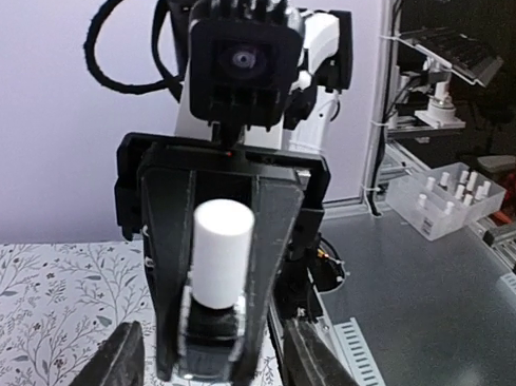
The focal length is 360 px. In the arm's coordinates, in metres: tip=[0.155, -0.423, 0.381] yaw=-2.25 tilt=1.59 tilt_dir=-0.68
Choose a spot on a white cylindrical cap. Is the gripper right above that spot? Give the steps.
White cylindrical cap: at (223, 222)
Where the gripper would land: (214, 360)
Error right in the picture ≈ 0.003 m
Error up in the picture ≈ 0.015 m
Picture right, in the arm's axes = (cos(yaw), sin(yaw)) = (cos(-2.25), sin(-2.25)) = (-0.628, -0.778)
Picture up, in the arm's axes = (-sin(yaw), cos(yaw)) = (0.778, -0.628)
Move = error right · picture right + error up · picture up = 0.003 · (-0.628, -0.778) + 0.015 · (0.778, -0.628) = (0.010, -0.012) m
Target = tip + move = (0.155, -0.423) + (0.010, -0.012) = (0.165, -0.435) m
Length of the move = √(0.010² + (-0.012)²) = 0.016 m
Lined up (within 0.02 m)? 0.016 < 0.02, so yes
